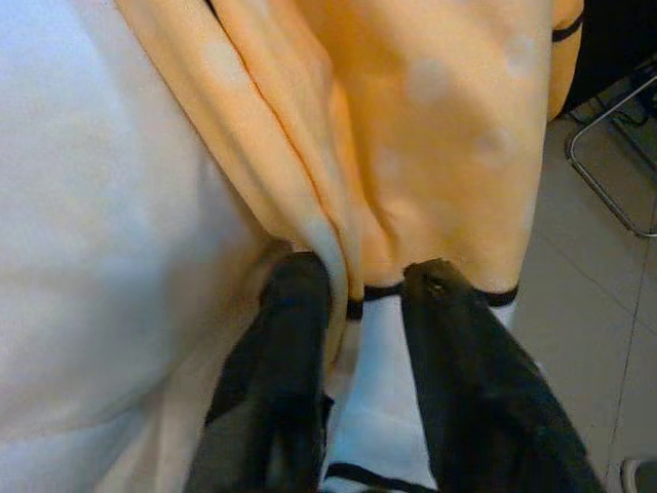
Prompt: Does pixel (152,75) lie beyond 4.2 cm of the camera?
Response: yep

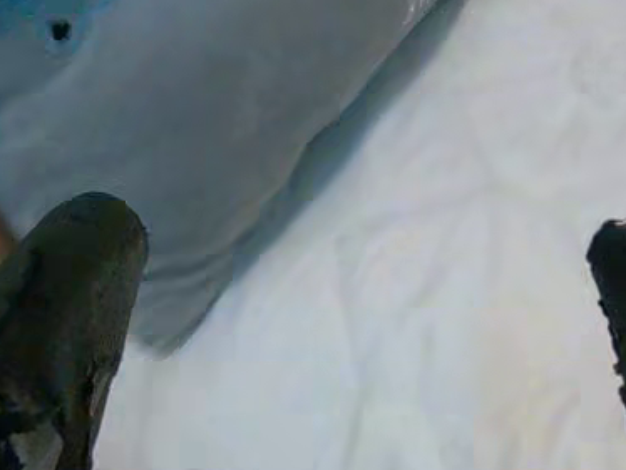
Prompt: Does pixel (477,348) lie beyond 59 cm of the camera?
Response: nope

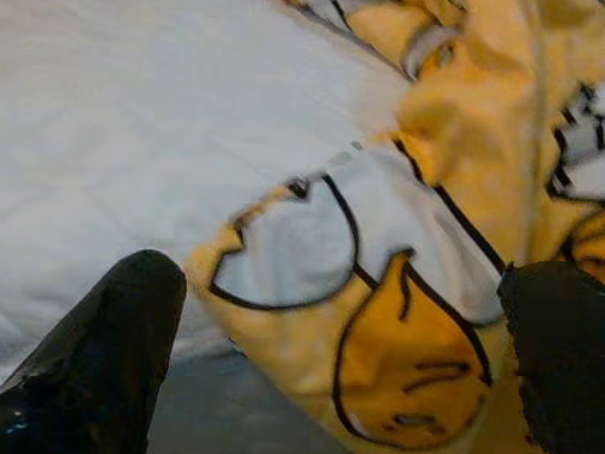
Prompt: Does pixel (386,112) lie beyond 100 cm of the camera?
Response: nope

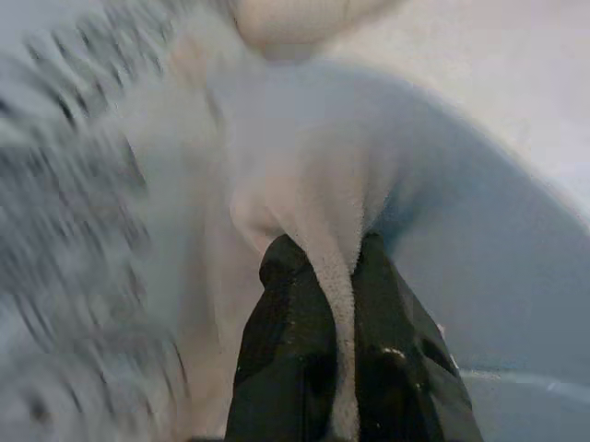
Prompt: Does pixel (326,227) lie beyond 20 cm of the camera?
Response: nope

